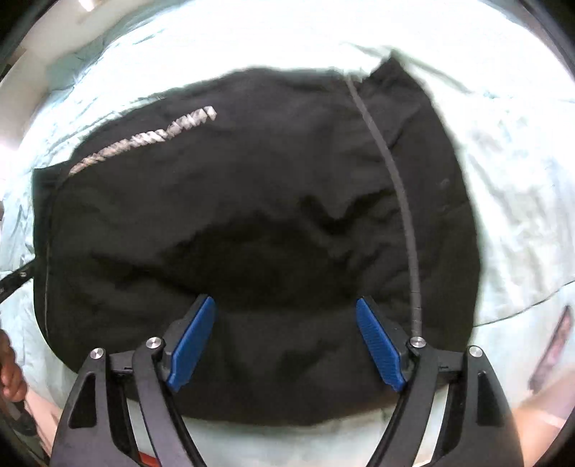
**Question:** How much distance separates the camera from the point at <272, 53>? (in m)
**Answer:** 0.259 m

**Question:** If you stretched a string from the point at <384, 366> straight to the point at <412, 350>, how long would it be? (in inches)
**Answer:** 0.5 in

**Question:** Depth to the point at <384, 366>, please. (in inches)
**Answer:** 2.8 in

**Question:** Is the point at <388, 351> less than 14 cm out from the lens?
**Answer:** yes

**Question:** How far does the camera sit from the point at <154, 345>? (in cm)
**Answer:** 6.8 cm

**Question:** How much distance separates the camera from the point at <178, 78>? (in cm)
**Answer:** 25.8 cm

